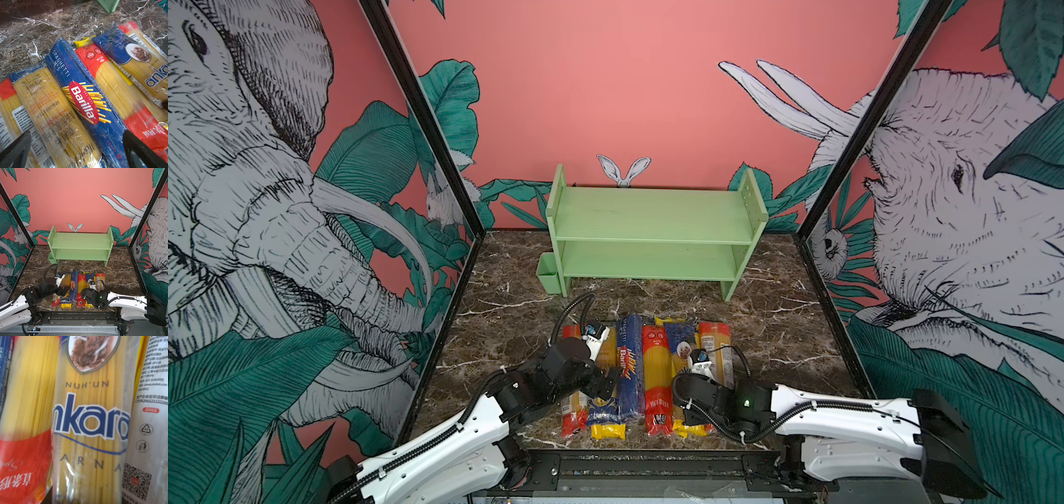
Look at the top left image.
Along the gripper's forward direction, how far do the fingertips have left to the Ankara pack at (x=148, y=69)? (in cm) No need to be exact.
Approximately 12 centimetres.
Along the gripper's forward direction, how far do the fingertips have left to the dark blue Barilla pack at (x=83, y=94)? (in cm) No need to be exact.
Approximately 8 centimetres.
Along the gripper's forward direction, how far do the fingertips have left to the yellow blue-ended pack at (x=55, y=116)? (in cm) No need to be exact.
Approximately 6 centimetres.
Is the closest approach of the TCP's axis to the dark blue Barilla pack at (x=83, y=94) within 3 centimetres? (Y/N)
Y.
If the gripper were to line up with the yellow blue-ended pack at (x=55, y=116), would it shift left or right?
Left.
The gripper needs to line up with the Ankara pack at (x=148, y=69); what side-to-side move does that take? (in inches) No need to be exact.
6 inches right.
